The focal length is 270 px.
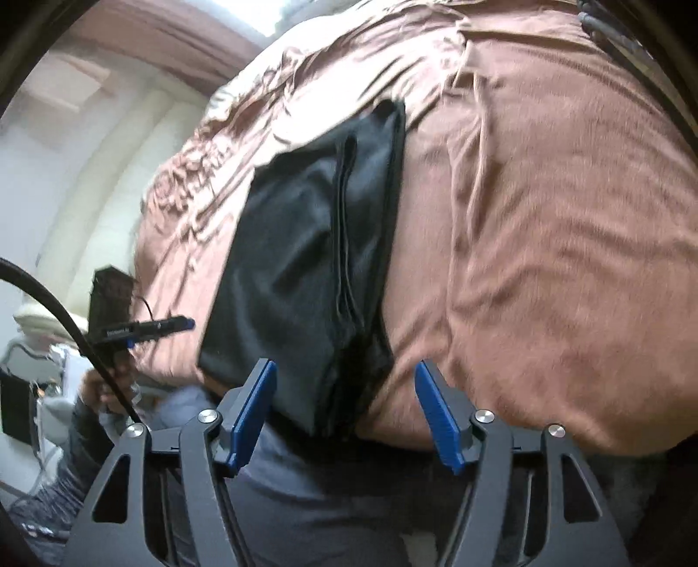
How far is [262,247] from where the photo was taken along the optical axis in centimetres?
23.5

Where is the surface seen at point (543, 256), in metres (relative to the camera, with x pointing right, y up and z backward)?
(0.090, 0.017, -0.098)

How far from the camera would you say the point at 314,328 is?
161 mm

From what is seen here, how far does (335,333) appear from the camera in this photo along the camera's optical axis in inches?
5.84

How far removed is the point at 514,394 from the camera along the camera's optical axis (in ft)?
0.293

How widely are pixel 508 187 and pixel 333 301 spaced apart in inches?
4.74

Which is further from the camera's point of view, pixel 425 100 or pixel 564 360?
pixel 425 100

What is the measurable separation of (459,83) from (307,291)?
0.710 feet

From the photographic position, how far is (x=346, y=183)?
18.7cm

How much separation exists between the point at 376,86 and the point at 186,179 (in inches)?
29.42

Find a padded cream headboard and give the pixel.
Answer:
(100, 205)

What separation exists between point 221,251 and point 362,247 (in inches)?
9.86

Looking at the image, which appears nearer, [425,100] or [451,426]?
[451,426]

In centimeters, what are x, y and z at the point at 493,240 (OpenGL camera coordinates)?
(7.2, 2.7, -11.7)

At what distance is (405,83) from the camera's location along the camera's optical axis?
213mm

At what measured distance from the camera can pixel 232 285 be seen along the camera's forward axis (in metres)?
0.248

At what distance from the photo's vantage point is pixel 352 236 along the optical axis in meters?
0.166

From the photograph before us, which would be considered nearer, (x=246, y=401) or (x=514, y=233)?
(x=246, y=401)
